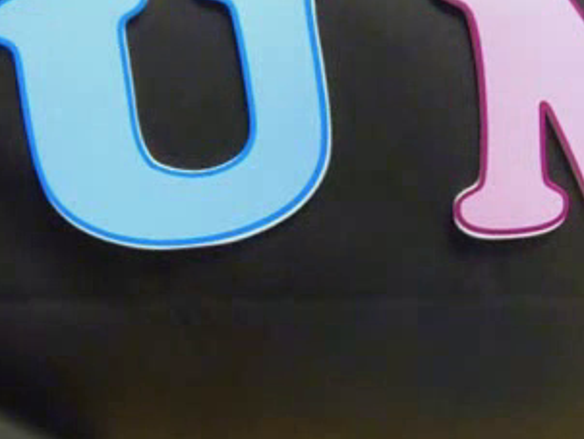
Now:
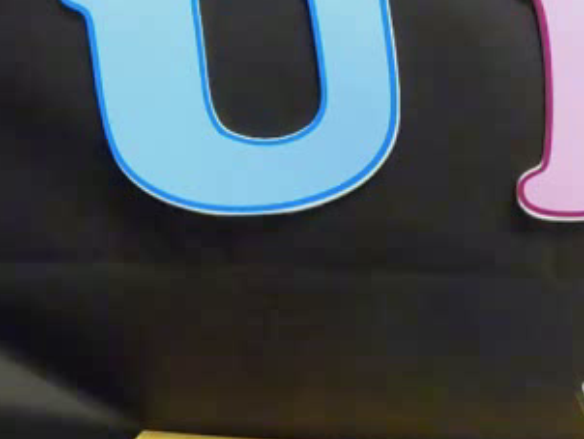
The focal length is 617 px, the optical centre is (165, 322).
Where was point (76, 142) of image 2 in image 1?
[9, 178]
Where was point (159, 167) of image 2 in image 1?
[91, 202]
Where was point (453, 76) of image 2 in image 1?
[385, 97]
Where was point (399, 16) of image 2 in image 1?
[328, 38]
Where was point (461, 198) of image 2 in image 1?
[397, 220]
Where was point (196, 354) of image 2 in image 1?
[140, 385]
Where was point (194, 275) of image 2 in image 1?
[133, 307]
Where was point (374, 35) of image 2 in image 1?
[303, 59]
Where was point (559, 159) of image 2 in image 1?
[496, 175]
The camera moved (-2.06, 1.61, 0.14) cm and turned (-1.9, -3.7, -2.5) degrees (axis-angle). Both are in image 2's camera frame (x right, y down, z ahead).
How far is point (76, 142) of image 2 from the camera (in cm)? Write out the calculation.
Same point in image 1: (9, 178)
Lens distortion: too large to triangulate
Depth ~ 60.2 cm
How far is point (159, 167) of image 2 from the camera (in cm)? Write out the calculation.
Same point in image 1: (91, 202)
Lens distortion: too large to triangulate
Depth ~ 58.7 cm
